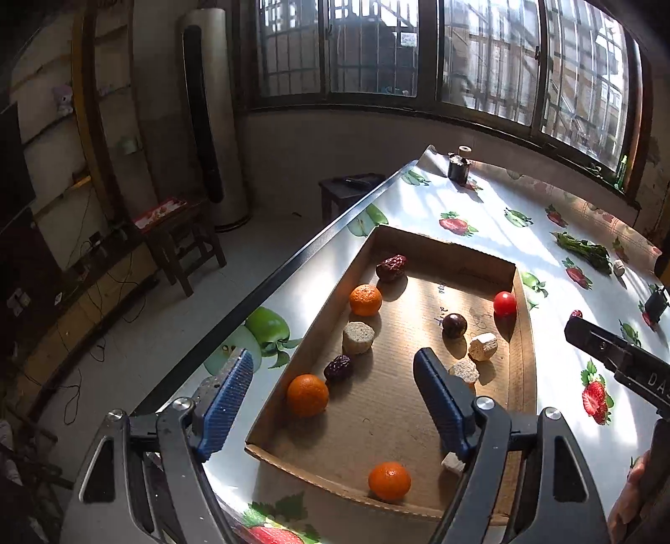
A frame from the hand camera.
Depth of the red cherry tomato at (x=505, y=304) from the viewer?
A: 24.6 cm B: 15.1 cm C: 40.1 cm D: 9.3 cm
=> A
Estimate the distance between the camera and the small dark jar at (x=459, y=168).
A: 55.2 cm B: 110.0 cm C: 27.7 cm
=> A
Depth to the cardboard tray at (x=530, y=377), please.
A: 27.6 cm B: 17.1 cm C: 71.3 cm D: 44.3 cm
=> B
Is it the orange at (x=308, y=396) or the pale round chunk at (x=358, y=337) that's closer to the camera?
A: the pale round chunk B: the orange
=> B
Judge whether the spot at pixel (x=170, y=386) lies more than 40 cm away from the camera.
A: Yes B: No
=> B
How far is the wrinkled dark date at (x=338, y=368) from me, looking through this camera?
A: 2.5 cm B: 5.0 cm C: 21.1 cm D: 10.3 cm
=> C
